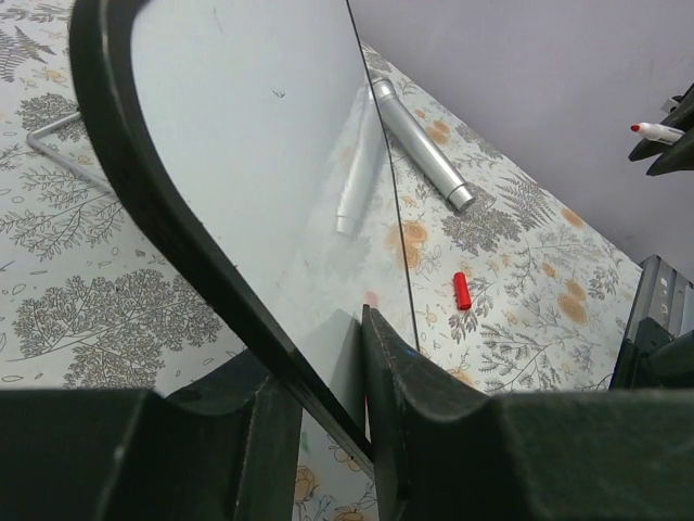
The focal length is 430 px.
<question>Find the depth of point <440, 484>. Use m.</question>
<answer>0.043 metres</answer>
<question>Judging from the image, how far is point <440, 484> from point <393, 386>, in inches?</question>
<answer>1.5 inches</answer>
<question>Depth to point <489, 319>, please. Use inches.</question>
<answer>15.9 inches</answer>
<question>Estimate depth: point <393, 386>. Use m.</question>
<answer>0.080 metres</answer>
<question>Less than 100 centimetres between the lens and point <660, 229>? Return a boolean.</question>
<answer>true</answer>
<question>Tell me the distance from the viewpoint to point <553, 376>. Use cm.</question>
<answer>39.0 centimetres</answer>
